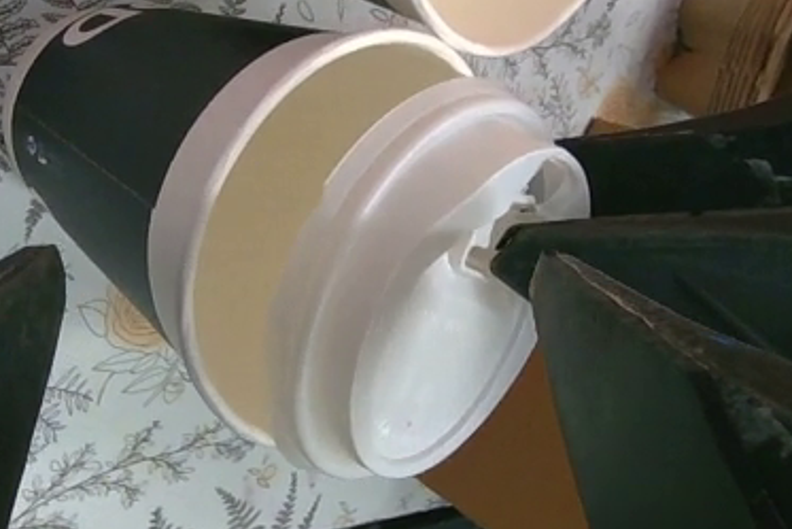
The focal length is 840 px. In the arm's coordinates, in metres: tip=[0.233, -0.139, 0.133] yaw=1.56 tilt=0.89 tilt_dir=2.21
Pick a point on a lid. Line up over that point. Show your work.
Lid: pixel (400, 343)
Going straight down, the gripper lands at: (298, 269)
Error right in the image ≈ 0.016 m
Error up in the image ≈ -0.019 m
Image right, in the arm's axes = (cos(yaw), sin(yaw)) = (cos(1.56), sin(1.56)) = (0.011, 1.000)
Image up, in the arm's axes = (-sin(yaw), cos(yaw)) = (-1.000, 0.011)
Move = error right * image right + error up * image up = 0.016 * (0.011, 1.000) + (-0.019) * (-1.000, 0.011) = (0.019, 0.016) m
Target = tip + move = (0.233, -0.139) + (0.019, 0.016) = (0.252, -0.123) m
Distance to move = sqrt(0.019^2 + 0.016^2) = 0.025 m
Lined up before moving (within 0.02 m)? 0.025 >= 0.02, so no
